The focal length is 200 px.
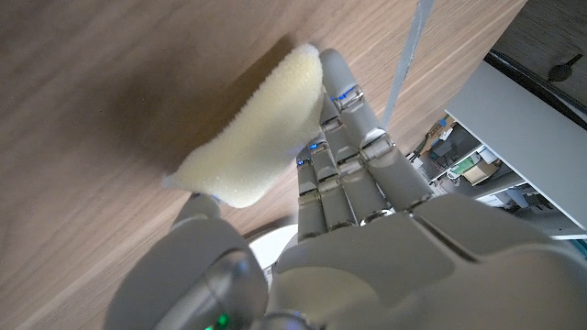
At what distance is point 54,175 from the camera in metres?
0.089

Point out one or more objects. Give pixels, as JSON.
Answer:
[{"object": "sponge", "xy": [252, 137]}]

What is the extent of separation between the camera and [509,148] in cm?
128.1

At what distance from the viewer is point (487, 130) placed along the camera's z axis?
4.382ft

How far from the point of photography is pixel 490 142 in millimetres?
1311

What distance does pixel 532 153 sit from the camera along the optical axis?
1.248m

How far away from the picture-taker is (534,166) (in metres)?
1.226

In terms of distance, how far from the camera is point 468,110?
54.98 inches
